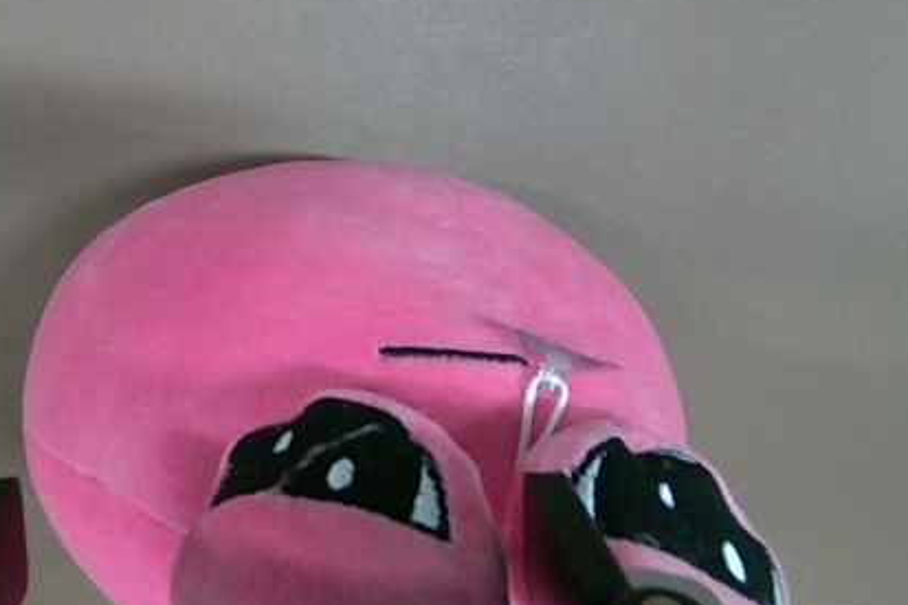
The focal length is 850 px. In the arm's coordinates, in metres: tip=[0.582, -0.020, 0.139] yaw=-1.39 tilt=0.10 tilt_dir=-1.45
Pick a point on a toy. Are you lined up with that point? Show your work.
Toy: at (304, 375)
Spot straight below the gripper: (274, 491)
Error right in the image: about 0.007 m
Error up in the image: about 0.018 m
Image right, in the arm's axes = (cos(yaw), sin(yaw)) = (cos(-1.39), sin(-1.39)) = (0.180, -0.984)
Image up, in the arm's axes = (-sin(yaw), cos(yaw)) = (0.984, 0.180)
Move = error right * image right + error up * image up = 0.007 * (0.180, -0.984) + 0.018 * (0.984, 0.180) = (0.019, -0.004) m
Target = tip + move = (0.582, -0.020) + (0.019, -0.004) = (0.601, -0.024) m
Distance to move = sqrt(0.019^2 + (-0.004)^2) = 0.019 m
Lined up (within 0.02 m)? 0.019 < 0.02, so yes
